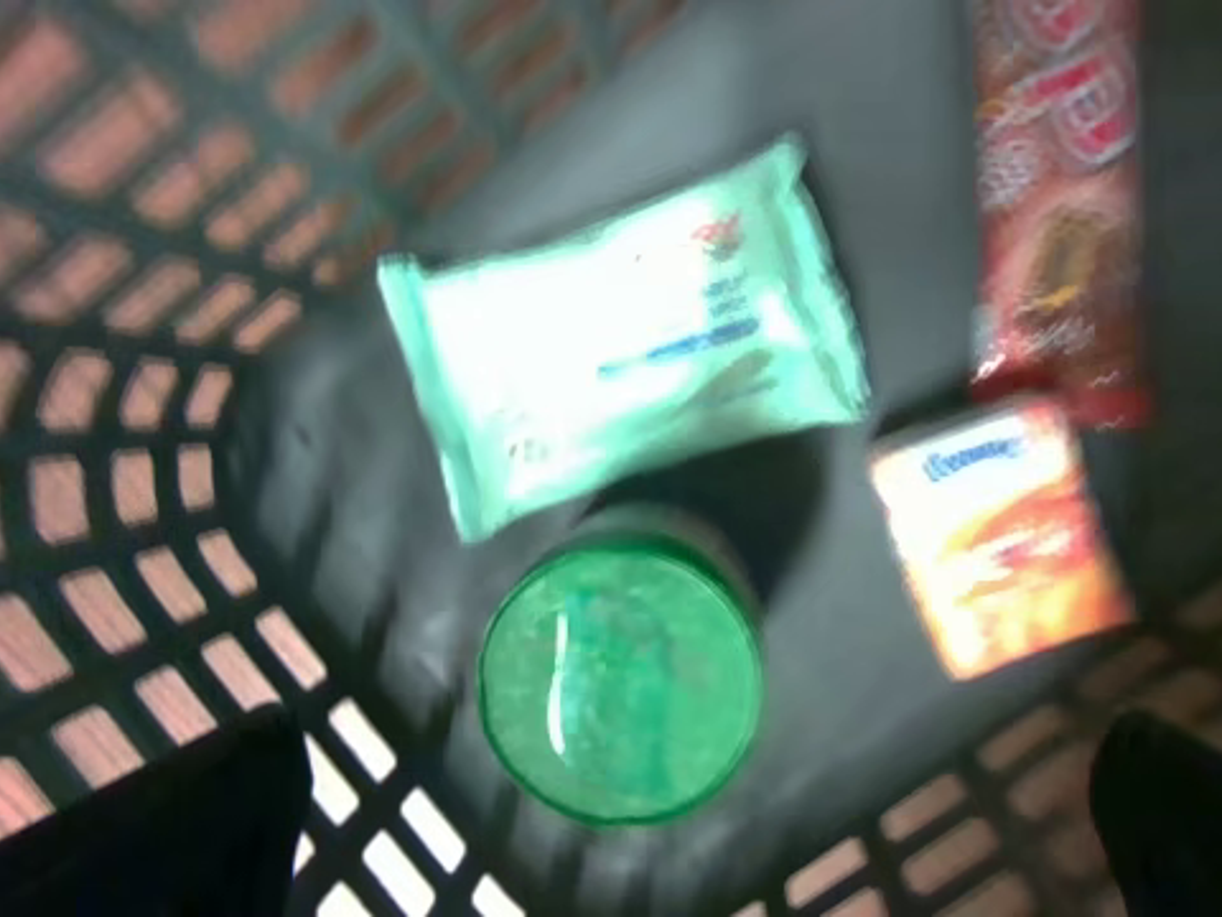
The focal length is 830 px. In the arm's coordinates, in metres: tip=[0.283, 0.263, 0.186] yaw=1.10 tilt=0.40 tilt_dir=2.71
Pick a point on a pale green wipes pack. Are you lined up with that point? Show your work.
Pale green wipes pack: pixel (625, 332)
Going straight down, the gripper lands at: (697, 594)
Offset right in the picture ≈ -0.022 m
Offset up in the picture ≈ 0.061 m
Picture right, in the arm's axes = (cos(yaw), sin(yaw)) = (cos(1.10), sin(1.10)) = (0.454, 0.891)
Picture up, in the arm's axes = (-sin(yaw), cos(yaw)) = (-0.891, 0.454)
Move = offset right × picture right + offset up × picture up = -0.022 × (0.454, 0.891) + 0.061 × (-0.891, 0.454) = (-0.064, 0.008) m
Goal = tip + move = (0.283, 0.263) + (-0.064, 0.008) = (0.219, 0.271) m
Length of the move = √((-0.064)² + 0.008²) = 0.064 m
Lined up (within 0.02 m)? 0.064 ≥ 0.02, so no
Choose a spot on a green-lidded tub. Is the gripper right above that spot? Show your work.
Green-lidded tub: pixel (619, 689)
Going straight down, the gripper lands at: (697, 594)
Offset right in the picture ≈ -0.016 m
Offset up in the picture ≈ -0.021 m
Picture right, in the arm's axes = (cos(yaw), sin(yaw)) = (cos(1.10), sin(1.10)) = (0.454, 0.891)
Picture up, in the arm's axes = (-sin(yaw), cos(yaw)) = (-0.891, 0.454)
Move = offset right × picture right + offset up × picture up = -0.016 × (0.454, 0.891) + (-0.021) × (-0.891, 0.454) = (0.011, -0.024) m
Goal = tip + move = (0.283, 0.263) + (0.011, -0.024) = (0.294, 0.239) m
Length of the move = √(0.011² + (-0.024)²) = 0.026 m
Lined up (within 0.02 m)? 0.026 ≥ 0.02, so no
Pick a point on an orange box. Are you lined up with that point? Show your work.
Orange box: pixel (1001, 541)
Going straight down, the gripper lands at: (697, 594)
Offset right in the picture ≈ 0.085 m
Offset up in the picture ≈ 0.002 m
Picture right, in the arm's axes = (cos(yaw), sin(yaw)) = (cos(1.10), sin(1.10)) = (0.454, 0.891)
Picture up, in the arm's axes = (-sin(yaw), cos(yaw)) = (-0.891, 0.454)
Move = offset right × picture right + offset up × picture up = 0.085 × (0.454, 0.891) + 0.002 × (-0.891, 0.454) = (0.037, 0.077) m
Goal = tip + move = (0.283, 0.263) + (0.037, 0.077) = (0.320, 0.340) m
Length of the move = √(0.037² + 0.077²) = 0.085 m
Lined up (within 0.02 m)? 0.085 ≥ 0.02, so no
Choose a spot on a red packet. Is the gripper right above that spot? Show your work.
Red packet: pixel (1057, 189)
Going straight down, the gripper lands at: (697, 594)
Offset right in the picture ≈ 0.104 m
Offset up in the picture ≈ 0.104 m
Picture right, in the arm's axes = (cos(yaw), sin(yaw)) = (cos(1.10), sin(1.10)) = (0.454, 0.891)
Picture up, in the arm's axes = (-sin(yaw), cos(yaw)) = (-0.891, 0.454)
Move = offset right × picture right + offset up × picture up = 0.104 × (0.454, 0.891) + 0.104 × (-0.891, 0.454) = (-0.045, 0.140) m
Goal = tip + move = (0.283, 0.263) + (-0.045, 0.140) = (0.238, 0.403) m
Length of the move = √((-0.045)² + 0.140²) = 0.147 m
Lined up (within 0.02 m)? 0.147 ≥ 0.02, so no
